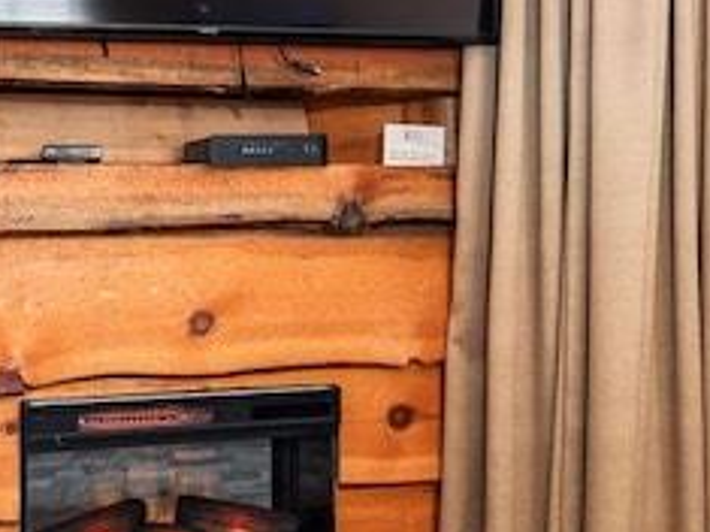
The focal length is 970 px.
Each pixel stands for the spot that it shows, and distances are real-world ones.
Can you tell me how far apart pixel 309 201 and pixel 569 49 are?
21.1 inches

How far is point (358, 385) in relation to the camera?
6.24 feet

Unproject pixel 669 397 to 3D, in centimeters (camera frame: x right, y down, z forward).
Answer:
(52, 22, 183)

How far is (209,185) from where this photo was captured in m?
1.74

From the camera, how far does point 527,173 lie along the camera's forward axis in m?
1.87

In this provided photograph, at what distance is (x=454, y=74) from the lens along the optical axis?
6.32ft

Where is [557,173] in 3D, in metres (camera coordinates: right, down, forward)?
(0.35, -0.17, 1.84)

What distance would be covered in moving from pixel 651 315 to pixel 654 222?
0.16 meters

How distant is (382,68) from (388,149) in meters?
0.16

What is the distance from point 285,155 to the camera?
175 cm

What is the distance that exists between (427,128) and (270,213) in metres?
0.36

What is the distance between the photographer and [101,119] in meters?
1.76

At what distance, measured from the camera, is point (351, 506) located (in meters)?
1.93

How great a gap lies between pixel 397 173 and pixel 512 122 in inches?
8.8

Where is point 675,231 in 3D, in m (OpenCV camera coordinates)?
(0.52, -0.06, 1.78)

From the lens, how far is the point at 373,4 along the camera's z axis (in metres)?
1.77

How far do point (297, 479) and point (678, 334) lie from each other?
0.73 meters

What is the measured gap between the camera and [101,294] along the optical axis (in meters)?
1.68

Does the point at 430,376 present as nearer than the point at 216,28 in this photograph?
No
